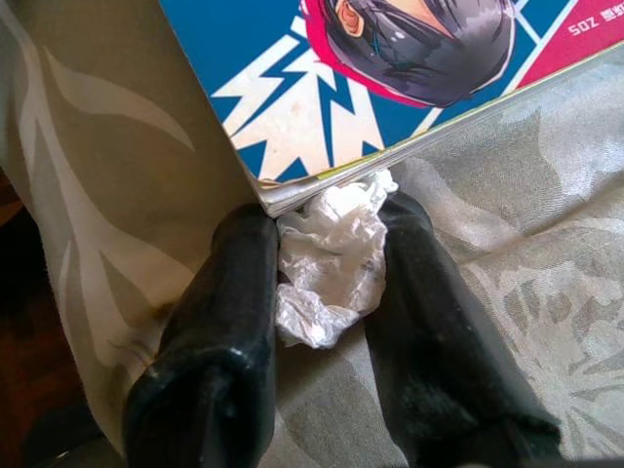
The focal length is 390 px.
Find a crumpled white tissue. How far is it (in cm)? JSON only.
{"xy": [326, 269], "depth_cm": 7.7}
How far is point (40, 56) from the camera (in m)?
0.107
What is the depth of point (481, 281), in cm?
9.6
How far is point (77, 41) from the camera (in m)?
0.102
